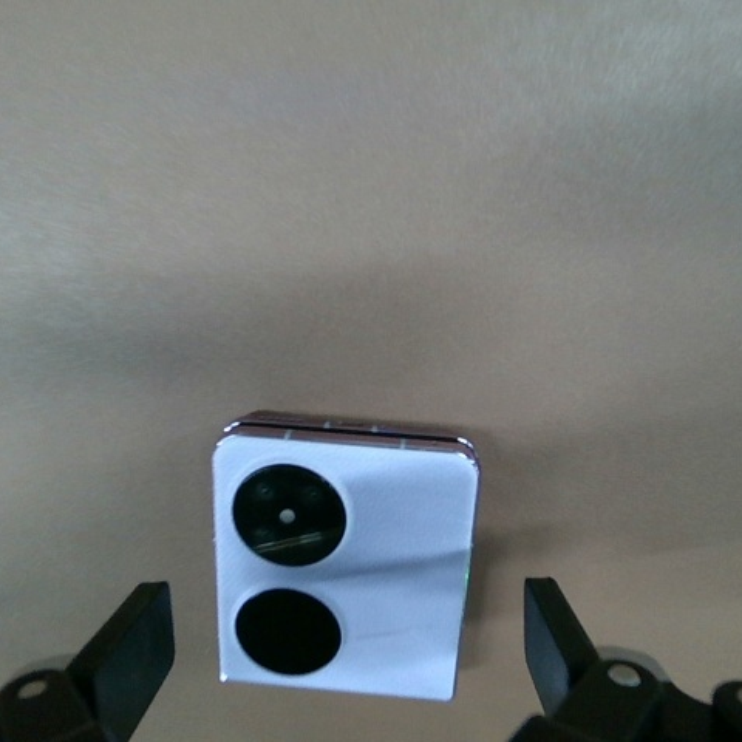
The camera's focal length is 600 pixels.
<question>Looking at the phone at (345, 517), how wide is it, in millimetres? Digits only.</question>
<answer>71</answer>
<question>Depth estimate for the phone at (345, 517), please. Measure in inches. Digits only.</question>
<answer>6.4</answer>
